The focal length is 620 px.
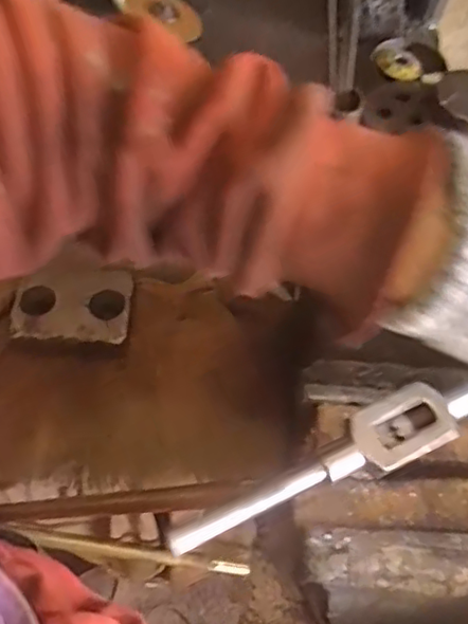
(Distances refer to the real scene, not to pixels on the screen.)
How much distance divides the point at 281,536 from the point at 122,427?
22.6cm

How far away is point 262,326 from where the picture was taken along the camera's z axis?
49.2 centimetres

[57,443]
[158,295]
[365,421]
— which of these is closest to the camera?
[365,421]

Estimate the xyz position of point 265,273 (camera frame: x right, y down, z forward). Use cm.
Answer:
(1.2, -1.5, 24.3)

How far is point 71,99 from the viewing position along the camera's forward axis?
220 mm

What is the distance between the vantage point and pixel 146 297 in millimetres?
565

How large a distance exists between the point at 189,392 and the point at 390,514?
230mm

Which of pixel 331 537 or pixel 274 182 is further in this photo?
pixel 331 537

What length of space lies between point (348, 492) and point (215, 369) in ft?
0.678

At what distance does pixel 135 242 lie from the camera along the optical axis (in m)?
0.256

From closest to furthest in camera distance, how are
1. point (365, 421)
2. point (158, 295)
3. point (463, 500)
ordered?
point (365, 421) < point (463, 500) < point (158, 295)

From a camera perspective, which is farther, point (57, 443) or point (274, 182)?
point (57, 443)

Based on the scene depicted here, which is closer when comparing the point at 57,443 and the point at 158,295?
the point at 57,443

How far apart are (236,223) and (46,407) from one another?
0.342 meters

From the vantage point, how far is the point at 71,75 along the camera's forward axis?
21.9 cm

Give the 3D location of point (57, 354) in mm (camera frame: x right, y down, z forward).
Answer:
(-151, 37, 531)

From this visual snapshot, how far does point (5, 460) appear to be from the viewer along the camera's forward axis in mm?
493

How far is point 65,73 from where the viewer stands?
220 mm

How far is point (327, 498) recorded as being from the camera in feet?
0.989

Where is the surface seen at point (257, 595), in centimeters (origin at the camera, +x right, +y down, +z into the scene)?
(1.2, 14.0, 30.9)

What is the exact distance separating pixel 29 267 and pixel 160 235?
66 millimetres

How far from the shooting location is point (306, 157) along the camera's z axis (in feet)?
0.721

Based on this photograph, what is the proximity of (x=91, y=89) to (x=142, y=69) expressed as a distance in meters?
0.020
